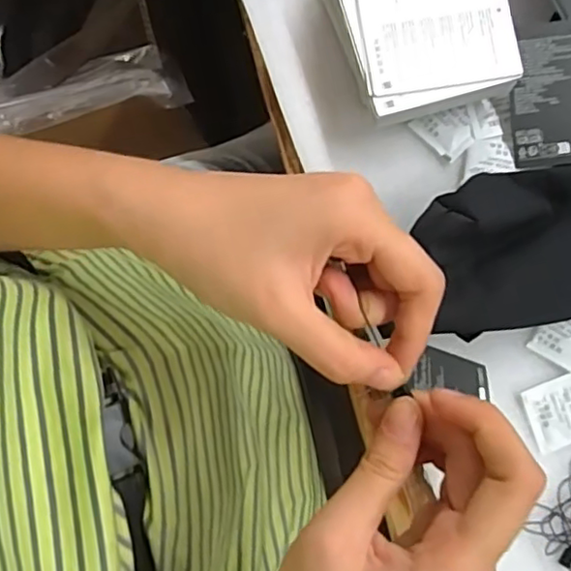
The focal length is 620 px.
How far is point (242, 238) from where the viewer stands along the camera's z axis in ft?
0.75

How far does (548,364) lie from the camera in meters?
0.37

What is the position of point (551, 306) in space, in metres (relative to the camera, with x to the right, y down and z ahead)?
(0.145, 0.011, 0.325)

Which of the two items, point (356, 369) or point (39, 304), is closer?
point (356, 369)

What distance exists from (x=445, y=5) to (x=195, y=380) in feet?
0.87

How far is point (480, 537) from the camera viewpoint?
0.20 m

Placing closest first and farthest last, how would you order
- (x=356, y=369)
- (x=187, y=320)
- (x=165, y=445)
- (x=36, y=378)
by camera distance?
(x=356, y=369)
(x=36, y=378)
(x=165, y=445)
(x=187, y=320)

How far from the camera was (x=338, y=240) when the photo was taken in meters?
0.22

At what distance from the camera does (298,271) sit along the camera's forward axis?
0.23 m

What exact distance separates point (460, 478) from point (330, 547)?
0.05m

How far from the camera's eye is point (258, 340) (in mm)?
419

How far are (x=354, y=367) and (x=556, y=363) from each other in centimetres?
20.0

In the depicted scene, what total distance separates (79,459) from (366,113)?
26.4 cm

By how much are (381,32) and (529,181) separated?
0.13m

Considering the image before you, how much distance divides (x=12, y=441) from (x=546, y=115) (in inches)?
13.44

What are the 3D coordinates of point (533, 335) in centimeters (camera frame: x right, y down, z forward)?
(15.4, 3.1, 37.4)

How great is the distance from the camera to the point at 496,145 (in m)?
0.39

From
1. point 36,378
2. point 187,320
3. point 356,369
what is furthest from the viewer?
point 187,320

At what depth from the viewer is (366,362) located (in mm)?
232

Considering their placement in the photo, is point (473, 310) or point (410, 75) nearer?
point (473, 310)

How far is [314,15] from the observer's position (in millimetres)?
419

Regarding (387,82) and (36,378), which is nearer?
(36,378)

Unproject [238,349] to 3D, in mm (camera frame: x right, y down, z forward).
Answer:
(-27, 38, 392)
